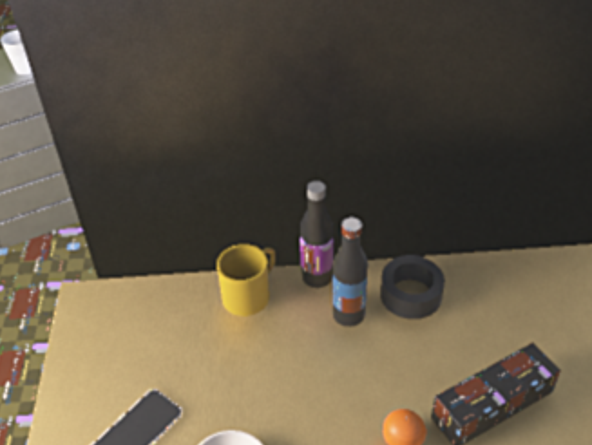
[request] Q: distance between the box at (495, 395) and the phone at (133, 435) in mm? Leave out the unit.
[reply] 577
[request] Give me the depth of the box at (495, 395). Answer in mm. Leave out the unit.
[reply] 1166
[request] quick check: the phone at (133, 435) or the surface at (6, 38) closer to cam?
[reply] phone at (133, 435)
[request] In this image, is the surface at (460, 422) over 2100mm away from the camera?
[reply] no
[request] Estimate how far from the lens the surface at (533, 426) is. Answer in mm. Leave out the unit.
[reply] 1199
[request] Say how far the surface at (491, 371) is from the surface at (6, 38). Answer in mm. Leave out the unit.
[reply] 1712
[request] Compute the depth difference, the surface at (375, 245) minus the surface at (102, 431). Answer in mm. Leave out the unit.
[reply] 566
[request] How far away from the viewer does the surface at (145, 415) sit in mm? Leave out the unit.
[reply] 1221
